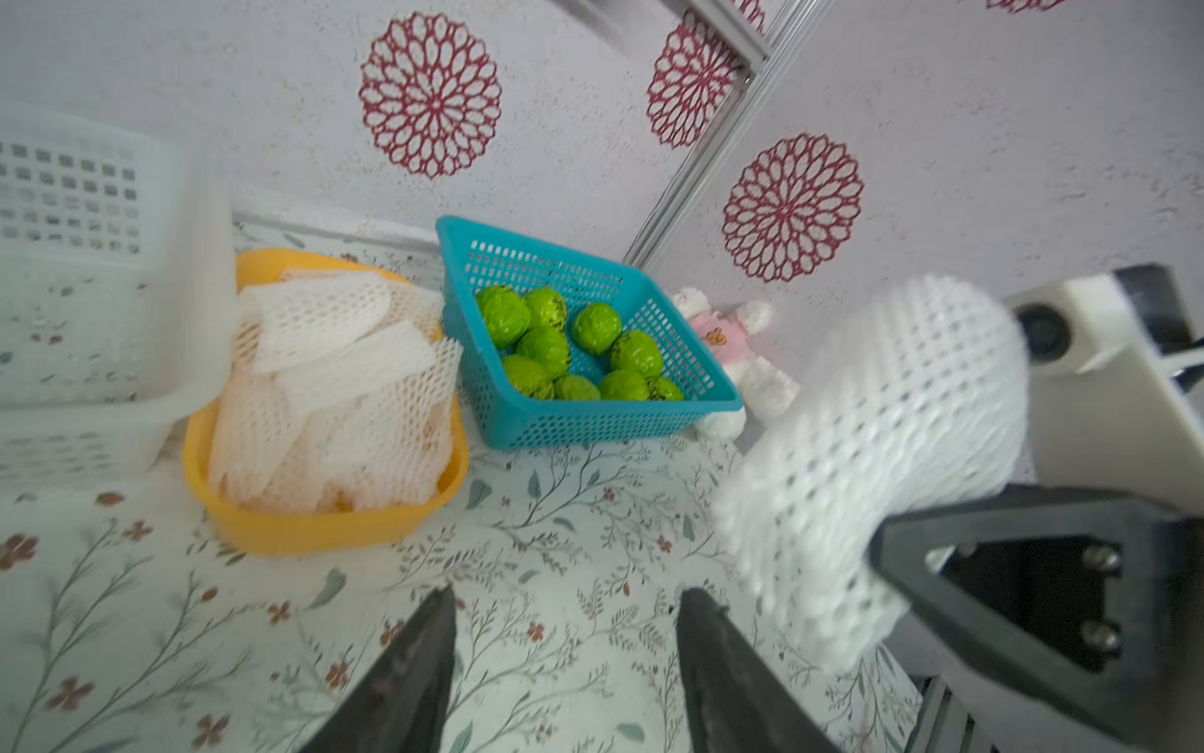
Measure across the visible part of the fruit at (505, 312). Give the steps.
Physical size ≈ 6.2 cm
Edge pixels: (494, 286), (517, 339)
Size in the image = √((517 - 494)² + (339 - 286)²) = 58 px
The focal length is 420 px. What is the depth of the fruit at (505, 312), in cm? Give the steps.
Distance = focal length × physical size / size in the image = 420 × 6.2 / 58 = 44.9 cm
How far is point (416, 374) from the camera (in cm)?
31.1
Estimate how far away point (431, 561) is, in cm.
31.9
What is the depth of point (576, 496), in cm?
42.9
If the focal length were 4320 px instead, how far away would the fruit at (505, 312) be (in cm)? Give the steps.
Distance = focal length × physical size / size in the image = 4320 × 6.2 / 58 = 461.8 cm
